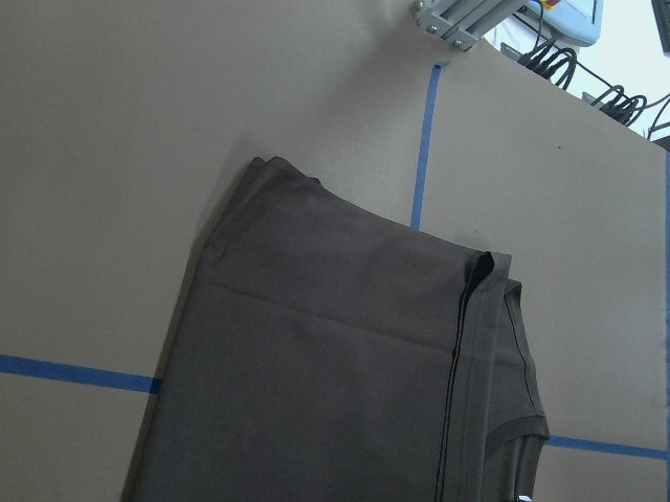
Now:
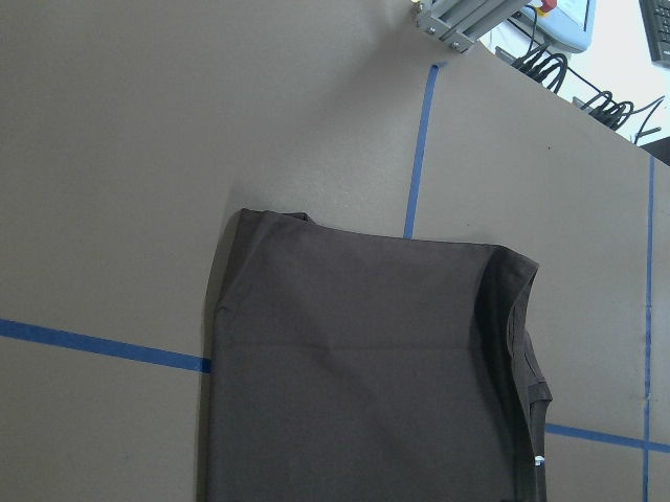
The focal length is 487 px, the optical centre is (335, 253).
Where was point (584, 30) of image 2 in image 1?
[593, 23]
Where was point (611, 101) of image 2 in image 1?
[623, 96]
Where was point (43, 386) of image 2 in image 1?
[28, 419]
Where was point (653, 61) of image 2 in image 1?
[665, 52]
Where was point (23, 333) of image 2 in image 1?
[6, 363]
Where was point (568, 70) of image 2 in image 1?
[578, 65]
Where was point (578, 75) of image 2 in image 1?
[587, 70]
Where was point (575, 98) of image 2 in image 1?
[585, 94]
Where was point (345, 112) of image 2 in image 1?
[344, 117]
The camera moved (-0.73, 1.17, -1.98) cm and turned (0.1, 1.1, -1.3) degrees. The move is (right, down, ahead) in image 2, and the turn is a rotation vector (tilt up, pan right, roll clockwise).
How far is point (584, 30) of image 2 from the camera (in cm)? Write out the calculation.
In image 1: (593, 23)
Lens distortion: small
With the camera's turn undone = (593, 23) rotated by (-0.1, -1.1, 1.3) degrees = (586, 32)
Shift in x = 586 - 584 = 2 px, too small to triangulate
Depth by eye ≈ 78.8 cm
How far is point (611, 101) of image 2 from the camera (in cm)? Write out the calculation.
In image 1: (623, 96)
Lens distortion: small
With the camera's turn undone = (623, 96) rotated by (-0.1, -1.1, 1.3) degrees = (614, 105)
Shift in y = 105 - 101 = 4 px, too small to triangulate
Depth by eye ≈ 75.2 cm
